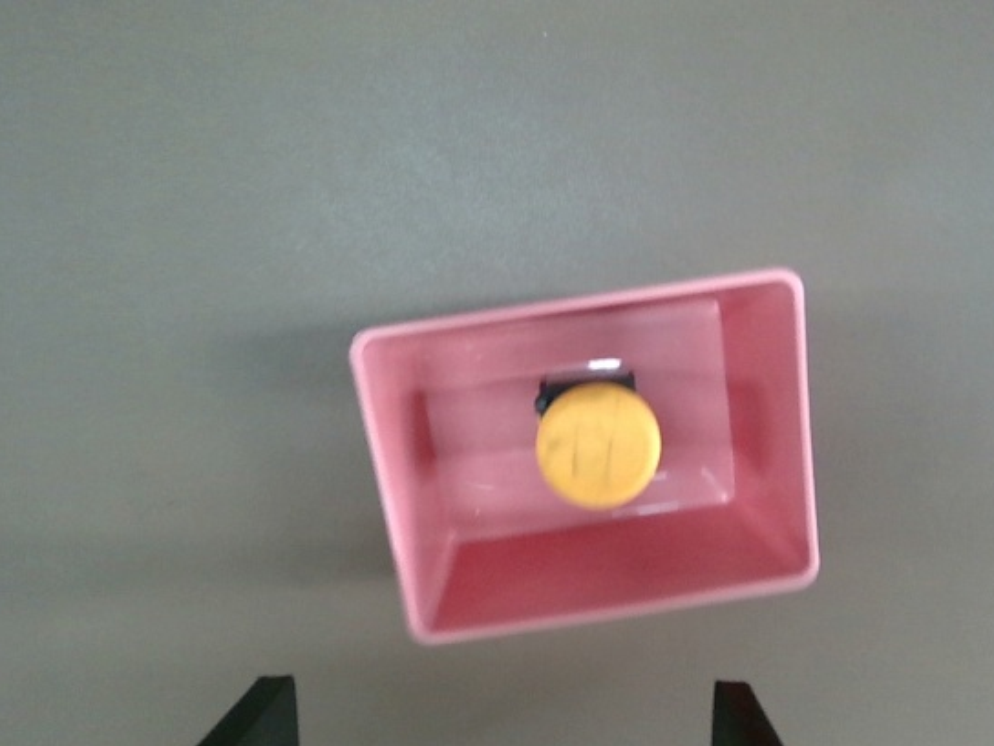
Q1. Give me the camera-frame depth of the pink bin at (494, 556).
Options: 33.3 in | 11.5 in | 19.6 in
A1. 11.5 in

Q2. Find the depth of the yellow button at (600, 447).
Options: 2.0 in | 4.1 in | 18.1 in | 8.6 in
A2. 8.6 in

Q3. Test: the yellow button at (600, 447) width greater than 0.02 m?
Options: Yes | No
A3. Yes

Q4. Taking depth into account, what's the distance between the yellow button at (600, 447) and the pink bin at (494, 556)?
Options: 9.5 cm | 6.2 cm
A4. 9.5 cm

